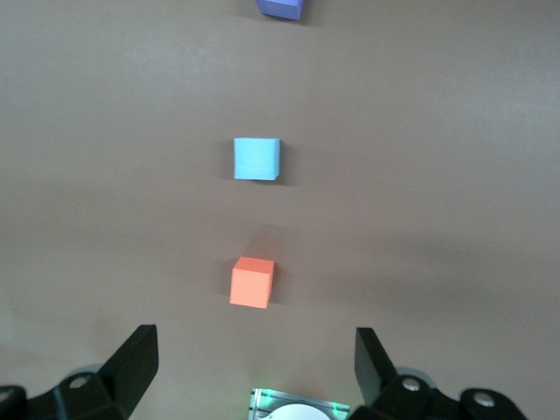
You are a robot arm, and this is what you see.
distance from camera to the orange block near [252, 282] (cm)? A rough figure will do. ~56 centimetres
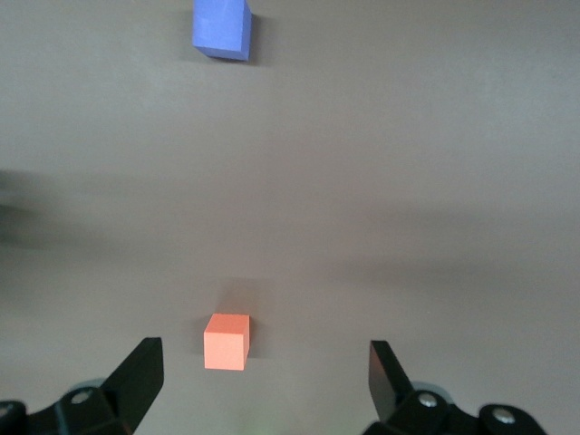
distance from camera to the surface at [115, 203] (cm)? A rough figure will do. ~54 centimetres
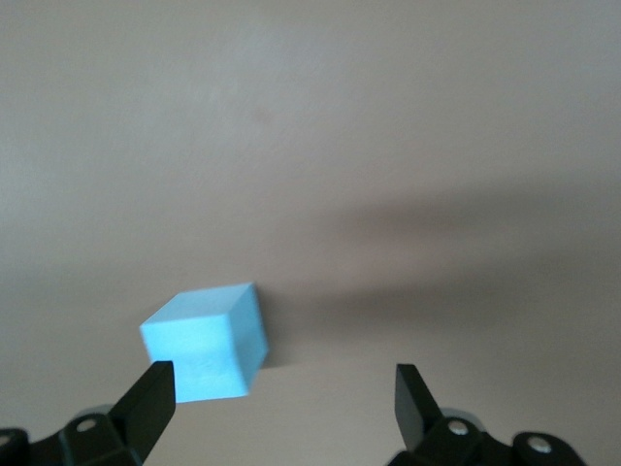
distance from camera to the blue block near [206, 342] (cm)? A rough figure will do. ~24 centimetres
